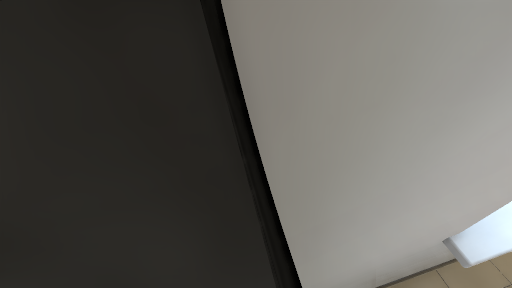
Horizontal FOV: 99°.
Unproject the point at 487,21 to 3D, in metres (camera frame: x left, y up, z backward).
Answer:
(-0.088, 0.047, -0.084)

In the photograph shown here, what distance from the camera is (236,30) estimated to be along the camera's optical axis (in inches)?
2.46

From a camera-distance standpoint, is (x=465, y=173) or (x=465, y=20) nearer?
(x=465, y=20)

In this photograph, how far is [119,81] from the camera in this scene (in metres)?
0.064

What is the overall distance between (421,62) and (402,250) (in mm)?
498

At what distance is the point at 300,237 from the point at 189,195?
0.458 feet

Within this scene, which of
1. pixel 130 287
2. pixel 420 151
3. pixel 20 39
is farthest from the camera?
pixel 130 287

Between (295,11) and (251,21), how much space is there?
0.013 metres

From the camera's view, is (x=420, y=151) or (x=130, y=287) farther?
(x=130, y=287)

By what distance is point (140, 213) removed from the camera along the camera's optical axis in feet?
0.375

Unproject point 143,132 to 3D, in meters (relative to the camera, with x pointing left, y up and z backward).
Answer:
(0.040, 0.004, -0.079)

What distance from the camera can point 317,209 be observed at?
173 millimetres

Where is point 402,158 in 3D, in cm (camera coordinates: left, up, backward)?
(-9.9, -1.0, -14.9)

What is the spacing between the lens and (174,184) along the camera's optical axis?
105mm

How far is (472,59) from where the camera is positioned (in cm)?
9.7

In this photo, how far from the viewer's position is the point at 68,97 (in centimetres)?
6.4

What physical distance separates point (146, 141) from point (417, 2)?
103 millimetres

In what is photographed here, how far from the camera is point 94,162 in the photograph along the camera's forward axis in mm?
83

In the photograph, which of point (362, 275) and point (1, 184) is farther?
point (362, 275)

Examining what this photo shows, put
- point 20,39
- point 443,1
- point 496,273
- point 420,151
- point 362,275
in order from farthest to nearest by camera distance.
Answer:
point 496,273, point 362,275, point 420,151, point 443,1, point 20,39

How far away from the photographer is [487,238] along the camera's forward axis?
0.487m

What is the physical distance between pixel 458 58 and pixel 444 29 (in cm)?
2.2

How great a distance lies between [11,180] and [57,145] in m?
0.025
